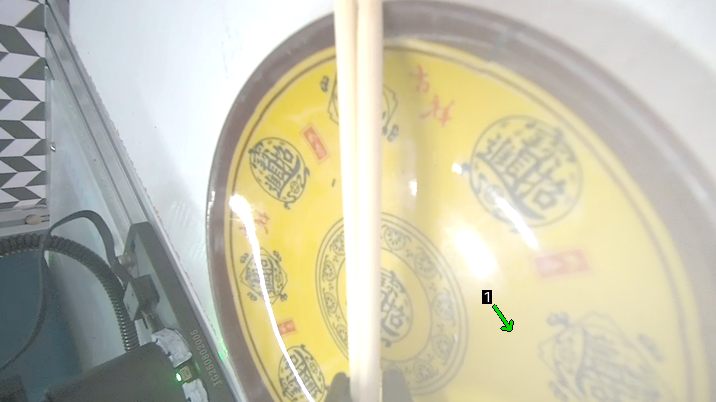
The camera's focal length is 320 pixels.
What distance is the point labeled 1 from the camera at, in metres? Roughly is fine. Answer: 0.07
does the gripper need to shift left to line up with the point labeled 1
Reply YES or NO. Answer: NO.
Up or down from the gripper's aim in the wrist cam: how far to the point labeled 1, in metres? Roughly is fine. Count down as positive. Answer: -0.03
